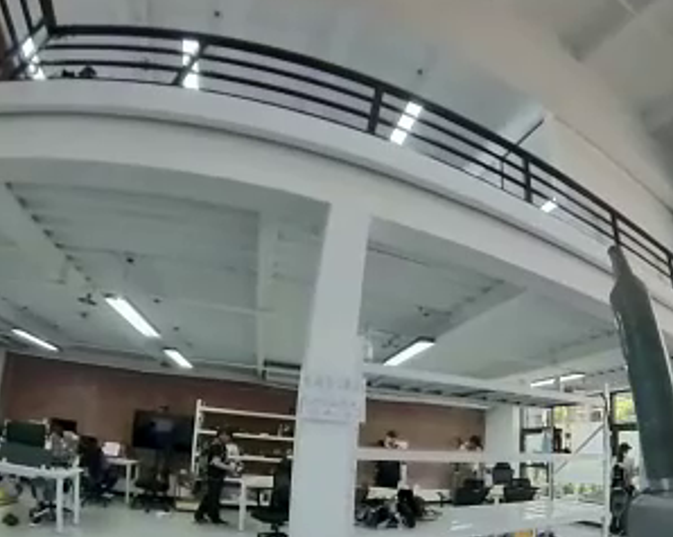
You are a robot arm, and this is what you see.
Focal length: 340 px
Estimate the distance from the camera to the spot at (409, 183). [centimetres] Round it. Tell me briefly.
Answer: 199 cm from the camera.
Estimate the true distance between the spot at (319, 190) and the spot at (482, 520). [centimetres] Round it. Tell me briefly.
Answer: About 206 cm.
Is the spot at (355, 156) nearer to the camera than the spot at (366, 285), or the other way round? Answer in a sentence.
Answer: The closer one is the spot at (355, 156).
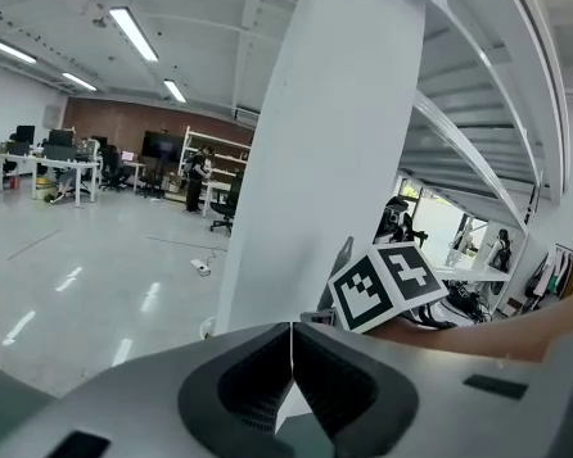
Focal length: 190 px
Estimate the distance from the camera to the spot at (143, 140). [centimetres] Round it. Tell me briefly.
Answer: 405 cm from the camera.
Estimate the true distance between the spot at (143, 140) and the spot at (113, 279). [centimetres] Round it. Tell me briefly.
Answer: About 431 cm.
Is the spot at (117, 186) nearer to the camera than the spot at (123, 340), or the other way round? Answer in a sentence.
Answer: The closer one is the spot at (123, 340).
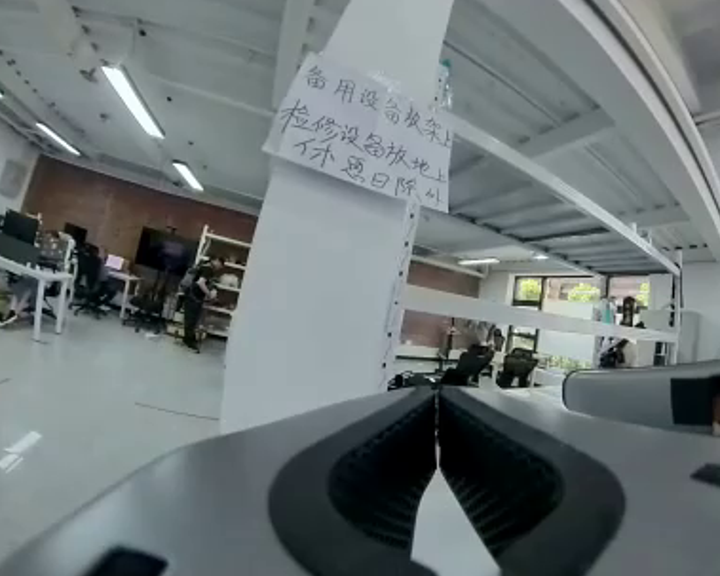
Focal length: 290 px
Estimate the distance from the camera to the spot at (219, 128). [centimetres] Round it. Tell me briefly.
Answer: 296 cm from the camera.
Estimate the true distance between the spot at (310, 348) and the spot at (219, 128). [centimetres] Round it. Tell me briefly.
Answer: About 353 cm.
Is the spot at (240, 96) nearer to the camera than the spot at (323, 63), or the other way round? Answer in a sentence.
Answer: The closer one is the spot at (323, 63).
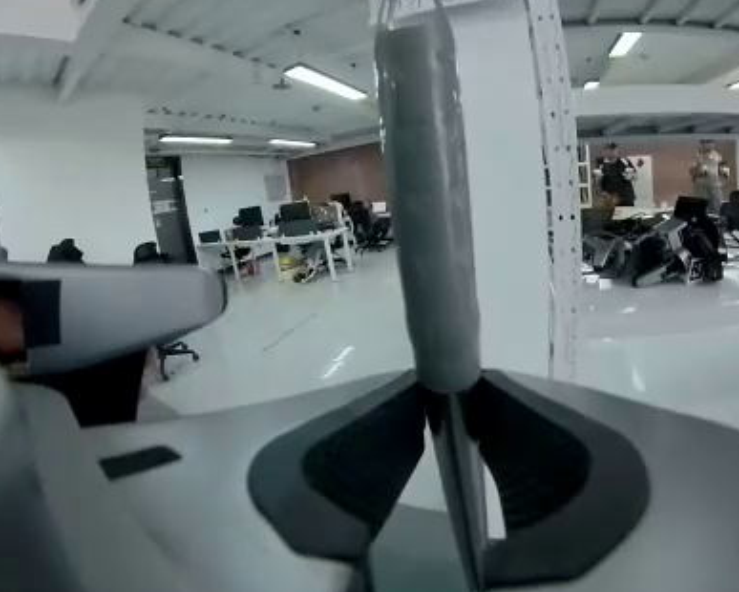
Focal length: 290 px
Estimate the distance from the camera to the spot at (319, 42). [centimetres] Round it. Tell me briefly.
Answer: 215 cm from the camera.
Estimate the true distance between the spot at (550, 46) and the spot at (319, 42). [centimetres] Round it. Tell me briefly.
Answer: About 285 cm.
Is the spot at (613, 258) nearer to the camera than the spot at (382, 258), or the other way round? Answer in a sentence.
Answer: The closer one is the spot at (613, 258).
